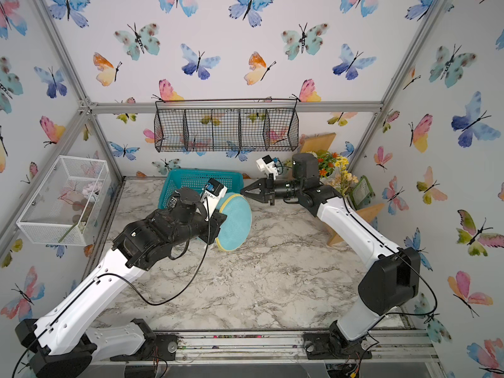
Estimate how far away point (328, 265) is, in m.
0.937
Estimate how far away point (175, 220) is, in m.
0.454
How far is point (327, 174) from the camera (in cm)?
98.0
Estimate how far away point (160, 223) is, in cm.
46.1
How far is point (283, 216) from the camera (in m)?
1.083
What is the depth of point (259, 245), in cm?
99.3
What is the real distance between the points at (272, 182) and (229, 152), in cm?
53.3
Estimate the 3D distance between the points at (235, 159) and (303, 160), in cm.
57.6
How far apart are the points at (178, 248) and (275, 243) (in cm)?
40.5
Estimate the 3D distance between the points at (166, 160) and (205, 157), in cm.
20.0
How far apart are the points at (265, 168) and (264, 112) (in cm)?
33.9
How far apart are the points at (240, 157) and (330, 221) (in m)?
0.682
